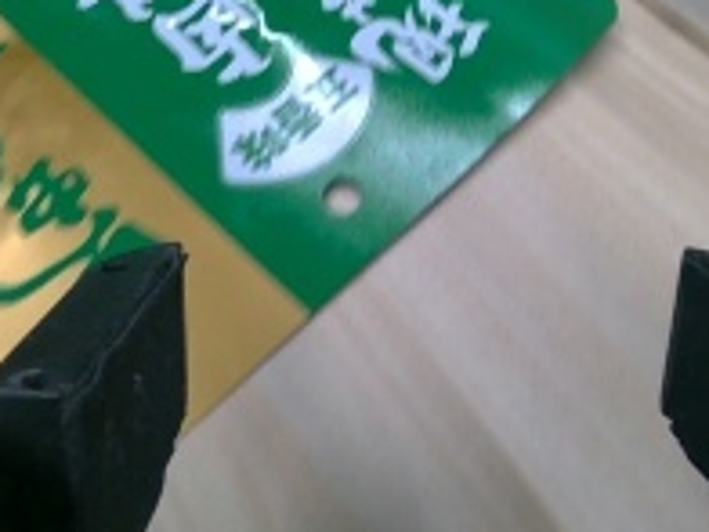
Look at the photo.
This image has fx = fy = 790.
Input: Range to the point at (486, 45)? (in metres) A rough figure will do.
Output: approximately 0.17 metres
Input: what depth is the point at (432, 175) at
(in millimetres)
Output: approximately 160 millimetres
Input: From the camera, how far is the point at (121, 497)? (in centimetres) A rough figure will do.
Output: approximately 7 centimetres
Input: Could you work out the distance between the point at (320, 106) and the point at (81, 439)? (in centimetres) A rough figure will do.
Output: approximately 11 centimetres
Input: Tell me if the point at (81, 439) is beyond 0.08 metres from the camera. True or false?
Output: false
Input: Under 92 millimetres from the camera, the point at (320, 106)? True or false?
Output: false
